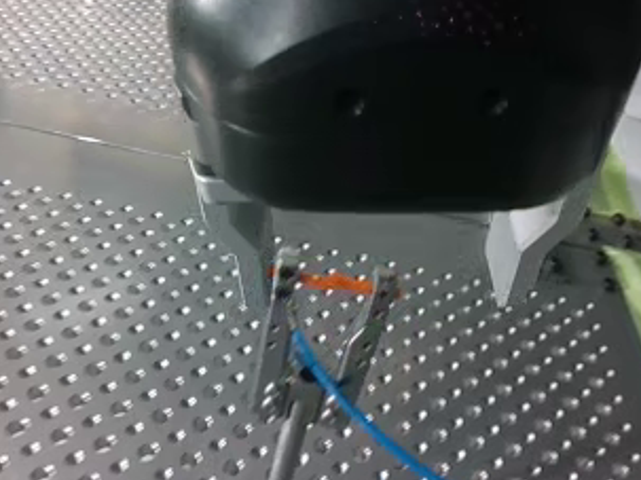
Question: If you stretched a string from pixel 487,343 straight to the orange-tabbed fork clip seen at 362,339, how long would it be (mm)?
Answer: 236 mm.

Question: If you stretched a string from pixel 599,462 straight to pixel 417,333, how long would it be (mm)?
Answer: 120 mm.

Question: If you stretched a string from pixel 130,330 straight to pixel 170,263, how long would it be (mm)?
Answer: 58 mm.

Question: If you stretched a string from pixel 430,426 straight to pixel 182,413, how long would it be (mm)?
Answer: 128 mm.

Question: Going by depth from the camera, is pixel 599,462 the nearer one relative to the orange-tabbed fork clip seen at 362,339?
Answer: No.

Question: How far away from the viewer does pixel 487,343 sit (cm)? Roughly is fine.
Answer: 39 cm.

